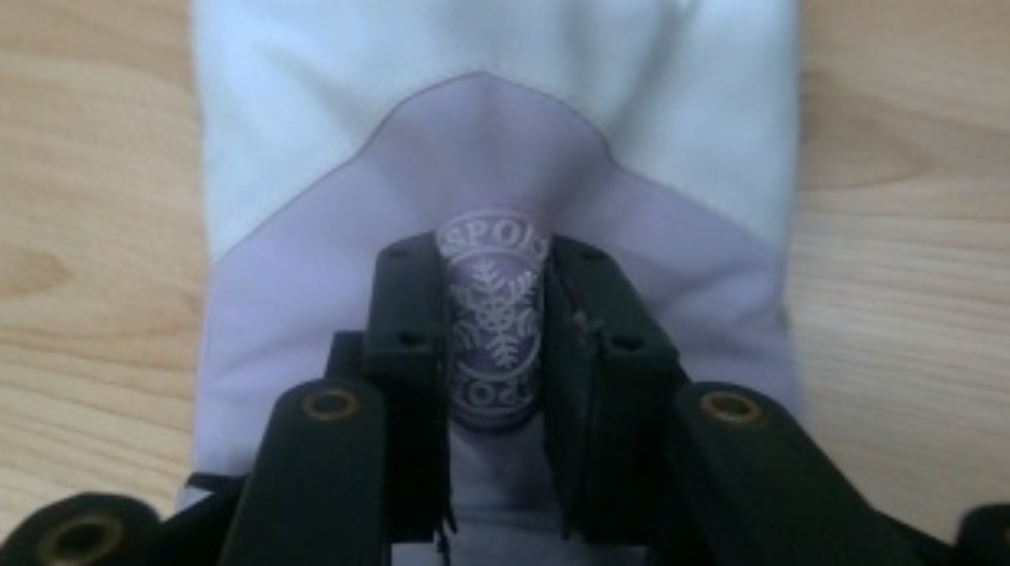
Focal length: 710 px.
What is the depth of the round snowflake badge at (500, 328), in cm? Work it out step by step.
Actual size ≈ 2.8 cm
Endpoints: (491, 210), (509, 430)
Size in the image = √((509 − 491)² + (430 − 210)²) = 221 px
Distance = focal length × actual size ÷ size in the image = 710 × 2.8 ÷ 221 = 9.0 cm
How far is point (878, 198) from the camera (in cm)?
13.1
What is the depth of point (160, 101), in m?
0.162
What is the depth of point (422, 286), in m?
0.083
